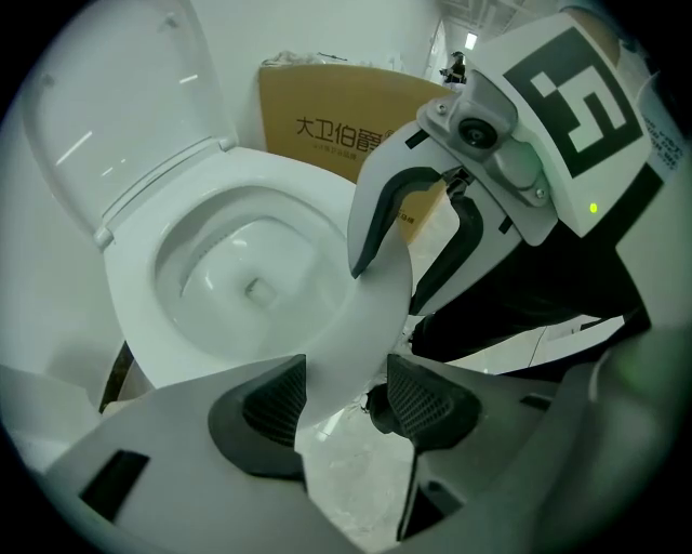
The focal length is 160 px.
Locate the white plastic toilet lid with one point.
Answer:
(118,109)

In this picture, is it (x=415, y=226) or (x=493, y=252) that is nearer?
(x=493, y=252)

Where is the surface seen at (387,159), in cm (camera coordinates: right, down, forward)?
(2.5, -7.1, 8.6)

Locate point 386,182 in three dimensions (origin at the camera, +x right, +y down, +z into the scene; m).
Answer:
(0.024, -0.057, 0.091)

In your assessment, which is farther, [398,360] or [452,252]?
[452,252]

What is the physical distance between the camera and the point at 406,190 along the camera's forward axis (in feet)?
0.33

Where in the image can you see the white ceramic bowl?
[250, 271]

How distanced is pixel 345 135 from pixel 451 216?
94.6 cm

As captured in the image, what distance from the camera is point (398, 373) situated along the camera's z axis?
7.6 cm

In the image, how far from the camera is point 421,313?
4.60 inches

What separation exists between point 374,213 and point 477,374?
3.96 inches

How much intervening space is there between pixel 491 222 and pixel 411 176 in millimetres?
55

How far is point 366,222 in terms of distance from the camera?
0.11m

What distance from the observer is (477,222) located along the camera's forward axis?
0.08 metres

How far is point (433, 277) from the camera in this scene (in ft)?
0.35

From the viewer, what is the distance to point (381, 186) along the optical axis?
0.09 m

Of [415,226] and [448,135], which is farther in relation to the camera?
[415,226]

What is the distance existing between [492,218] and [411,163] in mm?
57

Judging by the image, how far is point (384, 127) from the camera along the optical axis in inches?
15.39

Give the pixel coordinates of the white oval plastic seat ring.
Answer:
[372, 303]
